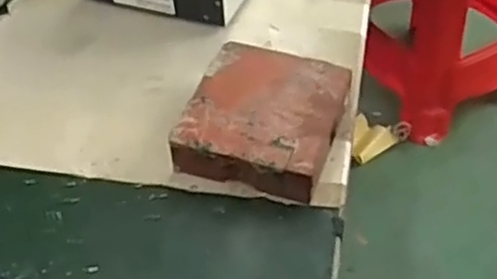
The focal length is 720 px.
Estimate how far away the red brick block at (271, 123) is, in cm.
65.5
